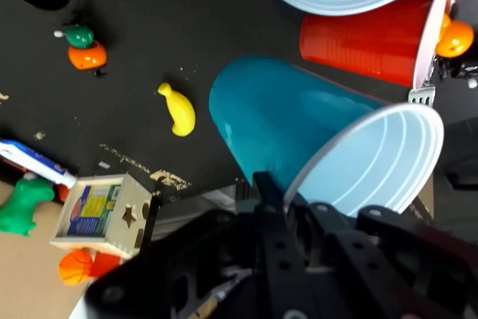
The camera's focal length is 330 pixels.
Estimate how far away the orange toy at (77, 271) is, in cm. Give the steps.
Actual size ≈ 6.5 cm
Edge pixels: (69, 253), (83, 282)
Size in the image = √((83 - 69)² + (282 - 253)²) = 32 px
Depth = focal length × actual size / size in the image = 330 × 6.5 / 32 = 67.0 cm
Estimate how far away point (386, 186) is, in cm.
19.7
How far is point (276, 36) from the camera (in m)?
0.34
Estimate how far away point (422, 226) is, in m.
0.11
